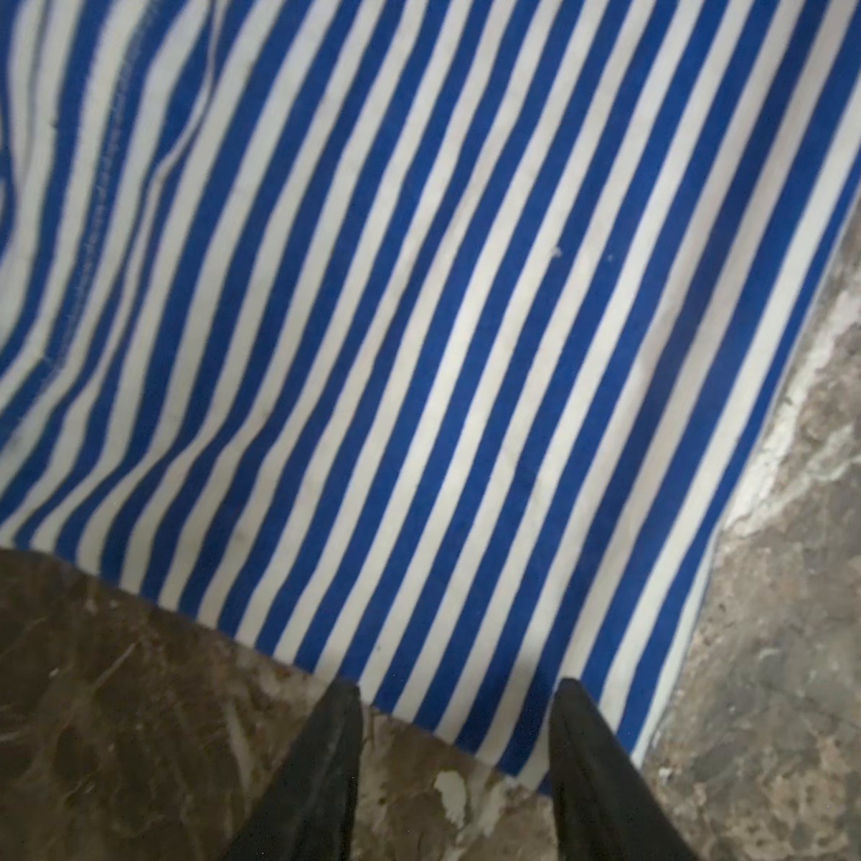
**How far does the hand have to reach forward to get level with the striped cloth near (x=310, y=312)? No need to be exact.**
5 centimeters

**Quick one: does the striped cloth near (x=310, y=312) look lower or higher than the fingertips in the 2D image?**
higher

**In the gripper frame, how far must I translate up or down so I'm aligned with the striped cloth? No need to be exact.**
up by 6 centimeters

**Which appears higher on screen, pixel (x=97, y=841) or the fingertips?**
the fingertips

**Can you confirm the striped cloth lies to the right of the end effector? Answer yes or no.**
no

